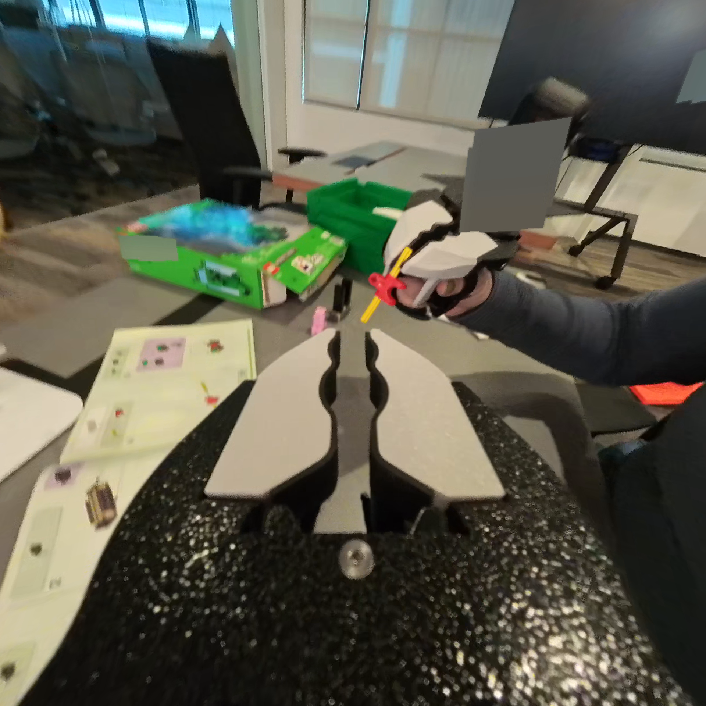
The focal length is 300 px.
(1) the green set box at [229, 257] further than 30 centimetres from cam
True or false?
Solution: True.
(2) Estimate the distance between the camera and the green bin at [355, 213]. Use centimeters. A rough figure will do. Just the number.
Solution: 55
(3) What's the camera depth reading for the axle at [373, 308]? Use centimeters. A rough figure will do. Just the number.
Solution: 19
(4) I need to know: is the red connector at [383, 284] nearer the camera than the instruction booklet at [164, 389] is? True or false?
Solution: True.
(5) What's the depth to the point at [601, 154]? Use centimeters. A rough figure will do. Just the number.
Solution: 205
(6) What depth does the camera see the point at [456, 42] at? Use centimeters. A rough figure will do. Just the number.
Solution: 295
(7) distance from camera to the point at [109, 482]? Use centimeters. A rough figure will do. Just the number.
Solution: 25
